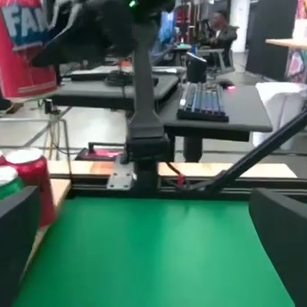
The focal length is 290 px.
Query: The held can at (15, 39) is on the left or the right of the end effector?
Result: left
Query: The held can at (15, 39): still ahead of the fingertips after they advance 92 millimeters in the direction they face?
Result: Yes
